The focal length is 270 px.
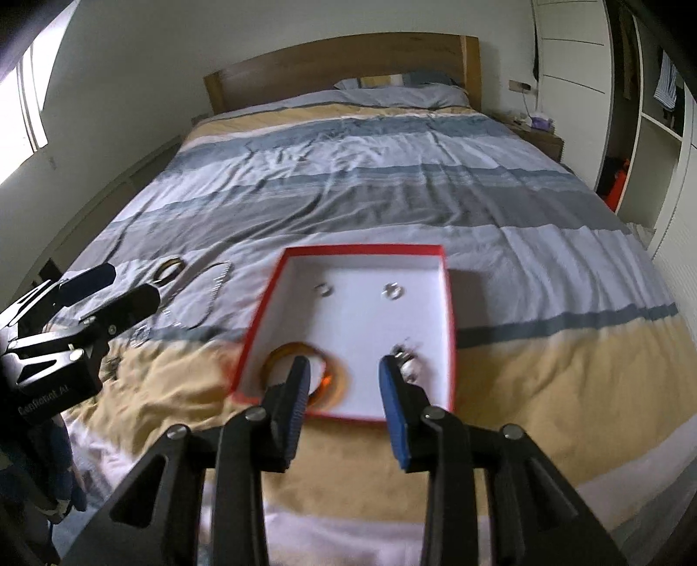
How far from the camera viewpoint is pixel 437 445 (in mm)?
62

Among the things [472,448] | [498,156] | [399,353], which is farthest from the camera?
[498,156]

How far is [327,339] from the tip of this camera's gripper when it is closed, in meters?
0.165

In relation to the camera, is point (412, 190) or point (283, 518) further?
point (412, 190)

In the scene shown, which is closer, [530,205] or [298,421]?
[298,421]

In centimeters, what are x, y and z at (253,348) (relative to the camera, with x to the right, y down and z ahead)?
(-9.9, 6.1, 27.5)

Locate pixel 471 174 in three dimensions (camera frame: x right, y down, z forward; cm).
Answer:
(28.1, -26.2, 50.4)

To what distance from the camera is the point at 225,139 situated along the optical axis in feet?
3.675

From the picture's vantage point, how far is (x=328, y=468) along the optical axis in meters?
0.198

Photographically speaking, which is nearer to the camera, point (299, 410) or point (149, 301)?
point (299, 410)

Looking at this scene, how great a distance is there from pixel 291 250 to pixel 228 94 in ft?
6.050

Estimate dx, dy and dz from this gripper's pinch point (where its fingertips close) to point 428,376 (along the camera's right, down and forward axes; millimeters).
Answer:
(81, 45, 113)

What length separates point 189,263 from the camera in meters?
0.427

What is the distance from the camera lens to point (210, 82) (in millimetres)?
1281

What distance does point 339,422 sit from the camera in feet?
0.746

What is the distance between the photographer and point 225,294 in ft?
1.181

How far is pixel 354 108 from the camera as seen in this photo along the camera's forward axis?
1.125 metres

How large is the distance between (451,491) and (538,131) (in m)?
1.890

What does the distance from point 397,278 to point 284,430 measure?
0.280 m

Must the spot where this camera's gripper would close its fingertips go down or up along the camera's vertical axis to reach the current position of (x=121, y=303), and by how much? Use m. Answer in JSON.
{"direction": "up", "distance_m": 0.031}

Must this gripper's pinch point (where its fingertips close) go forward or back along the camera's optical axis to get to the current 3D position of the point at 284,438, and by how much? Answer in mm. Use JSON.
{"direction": "back", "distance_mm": 62}

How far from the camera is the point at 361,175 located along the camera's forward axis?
55.4 cm

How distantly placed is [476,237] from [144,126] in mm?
2204

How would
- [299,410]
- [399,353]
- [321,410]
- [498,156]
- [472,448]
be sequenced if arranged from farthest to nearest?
1. [498,156]
2. [399,353]
3. [321,410]
4. [299,410]
5. [472,448]

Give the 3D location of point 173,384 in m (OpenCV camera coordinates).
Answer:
(-0.206, 0.110, 0.261)

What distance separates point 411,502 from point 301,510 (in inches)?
3.65

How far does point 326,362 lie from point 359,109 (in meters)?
1.308
